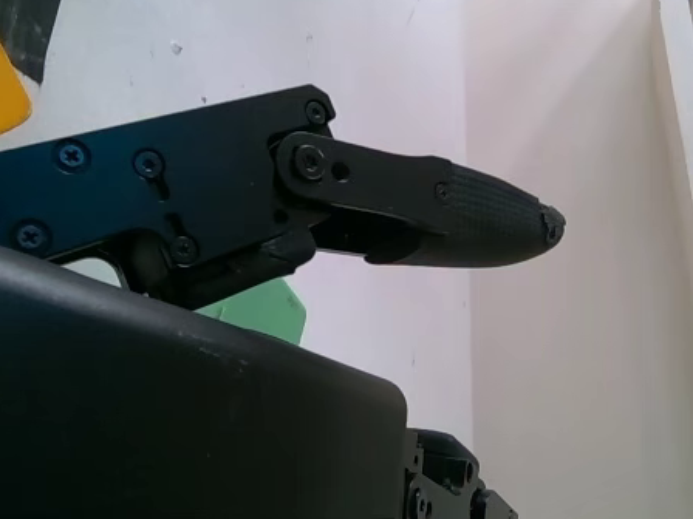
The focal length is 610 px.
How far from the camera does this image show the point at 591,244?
67.3 cm

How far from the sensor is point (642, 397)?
609 mm

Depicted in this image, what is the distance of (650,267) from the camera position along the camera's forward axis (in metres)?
0.646

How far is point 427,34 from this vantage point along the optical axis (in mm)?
630

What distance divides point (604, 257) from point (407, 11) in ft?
1.110

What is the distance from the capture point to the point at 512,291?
68.0cm

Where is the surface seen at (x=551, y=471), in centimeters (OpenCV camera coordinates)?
(20.7, 21.4, 61.5)

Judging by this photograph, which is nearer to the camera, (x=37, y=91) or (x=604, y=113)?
(x=37, y=91)

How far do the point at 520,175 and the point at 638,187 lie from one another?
0.131 metres

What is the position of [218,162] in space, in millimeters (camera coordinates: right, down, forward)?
(-18, -14, 87)

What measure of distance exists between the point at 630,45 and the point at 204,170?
31.01 inches

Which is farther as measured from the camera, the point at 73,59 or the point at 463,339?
the point at 463,339

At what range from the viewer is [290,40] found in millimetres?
364

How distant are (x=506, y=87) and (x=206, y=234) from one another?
745 mm

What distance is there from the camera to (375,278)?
1.457ft

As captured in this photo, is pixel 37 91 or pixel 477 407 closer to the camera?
pixel 37 91

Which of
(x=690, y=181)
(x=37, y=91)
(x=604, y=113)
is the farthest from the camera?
(x=604, y=113)

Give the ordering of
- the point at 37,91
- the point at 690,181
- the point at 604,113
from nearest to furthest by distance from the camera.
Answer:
the point at 37,91 < the point at 690,181 < the point at 604,113

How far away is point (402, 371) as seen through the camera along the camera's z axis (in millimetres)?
474

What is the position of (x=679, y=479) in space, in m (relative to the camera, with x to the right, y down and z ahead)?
(0.318, 0.210, 0.577)

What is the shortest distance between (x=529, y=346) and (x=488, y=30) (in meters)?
0.423

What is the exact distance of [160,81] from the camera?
0.255 m

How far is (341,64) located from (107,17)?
0.726ft
